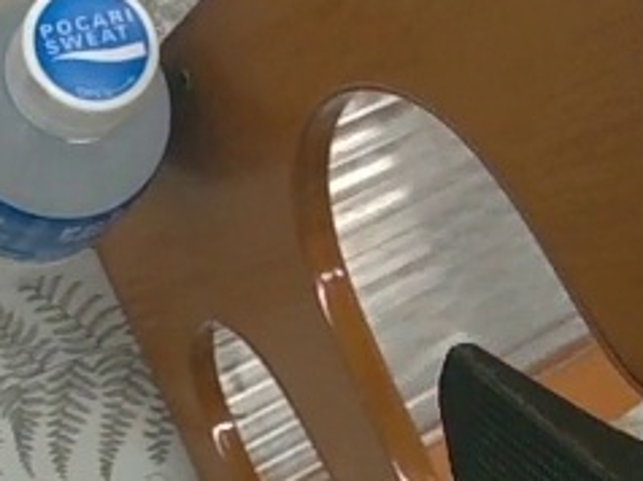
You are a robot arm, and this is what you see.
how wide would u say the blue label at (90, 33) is approx. 2.4 cm
